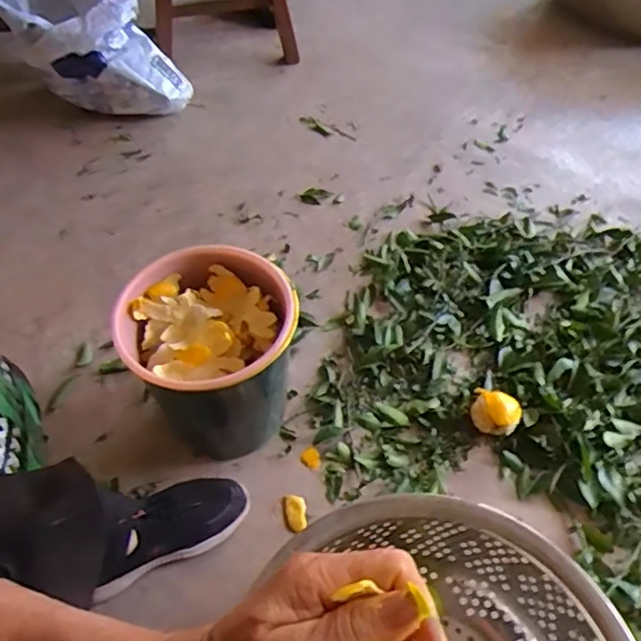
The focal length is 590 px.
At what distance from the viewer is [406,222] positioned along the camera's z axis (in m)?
1.153

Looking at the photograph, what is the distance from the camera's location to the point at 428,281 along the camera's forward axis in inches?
40.70

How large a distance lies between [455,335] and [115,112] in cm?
90.5

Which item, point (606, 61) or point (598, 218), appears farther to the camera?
point (606, 61)

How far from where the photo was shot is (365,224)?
114.9 centimetres

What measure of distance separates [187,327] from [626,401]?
2.167 ft

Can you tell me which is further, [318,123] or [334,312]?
[318,123]

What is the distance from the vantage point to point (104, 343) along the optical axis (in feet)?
3.178

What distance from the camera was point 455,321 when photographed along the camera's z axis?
3.248ft

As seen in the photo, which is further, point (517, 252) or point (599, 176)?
point (599, 176)

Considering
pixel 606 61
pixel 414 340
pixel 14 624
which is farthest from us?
pixel 606 61

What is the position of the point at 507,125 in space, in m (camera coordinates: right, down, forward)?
(0.429, -0.447, 1.346)

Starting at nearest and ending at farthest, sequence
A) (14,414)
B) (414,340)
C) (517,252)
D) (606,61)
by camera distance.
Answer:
(14,414)
(414,340)
(517,252)
(606,61)

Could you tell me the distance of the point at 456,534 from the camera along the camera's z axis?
68.6 centimetres

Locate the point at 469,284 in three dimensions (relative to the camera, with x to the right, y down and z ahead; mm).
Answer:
(262, -63, 1030)

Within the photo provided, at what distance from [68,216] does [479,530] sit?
0.901 metres

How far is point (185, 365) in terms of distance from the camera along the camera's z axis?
725 mm

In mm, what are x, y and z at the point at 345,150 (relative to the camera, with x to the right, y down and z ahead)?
(56, -377, 1300)

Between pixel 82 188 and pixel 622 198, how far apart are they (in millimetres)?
1105

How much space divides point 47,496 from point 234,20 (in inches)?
55.18

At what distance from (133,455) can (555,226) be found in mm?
875

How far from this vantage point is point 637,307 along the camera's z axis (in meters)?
1.006

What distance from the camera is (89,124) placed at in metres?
1.310
